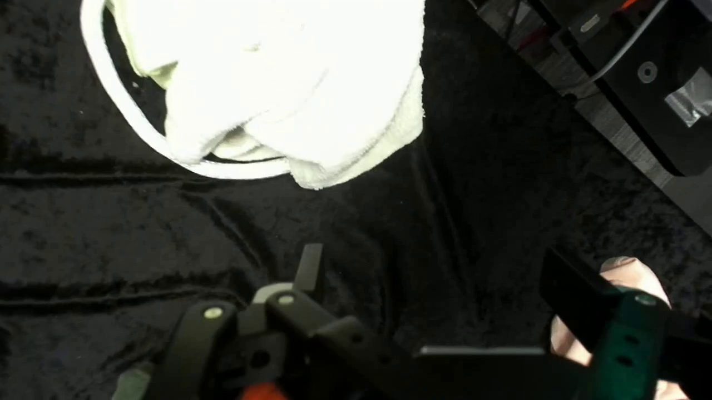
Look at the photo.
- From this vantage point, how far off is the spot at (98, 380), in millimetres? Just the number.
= 363
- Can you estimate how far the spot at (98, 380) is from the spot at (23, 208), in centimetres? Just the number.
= 16.4
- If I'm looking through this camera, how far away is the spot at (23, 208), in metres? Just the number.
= 0.346
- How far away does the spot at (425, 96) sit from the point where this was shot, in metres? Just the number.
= 0.369
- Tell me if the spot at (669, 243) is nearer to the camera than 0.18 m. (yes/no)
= no
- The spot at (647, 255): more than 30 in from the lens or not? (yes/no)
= no
